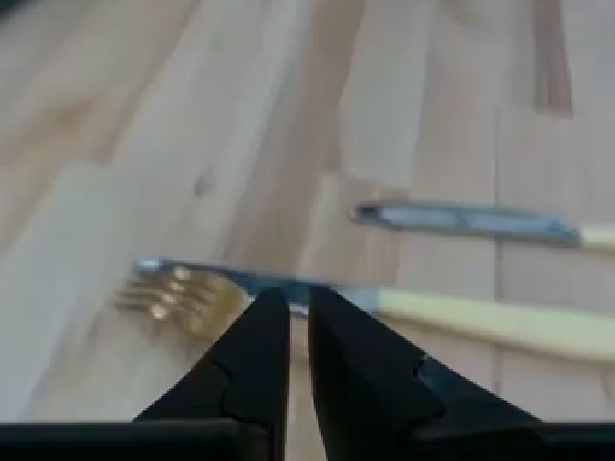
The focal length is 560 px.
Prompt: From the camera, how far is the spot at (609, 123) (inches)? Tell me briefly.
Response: Somewhere near 12.9 in.

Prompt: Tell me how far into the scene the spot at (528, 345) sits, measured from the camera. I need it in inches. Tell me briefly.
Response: That's 9.6 in.

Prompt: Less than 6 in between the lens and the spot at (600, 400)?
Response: no

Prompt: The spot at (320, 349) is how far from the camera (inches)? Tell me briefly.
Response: It's 3.6 in away.

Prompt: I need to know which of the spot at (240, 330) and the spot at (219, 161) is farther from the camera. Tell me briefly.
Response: That's the spot at (219, 161).

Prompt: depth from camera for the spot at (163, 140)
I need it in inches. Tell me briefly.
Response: Roughly 11.4 in from the viewpoint.

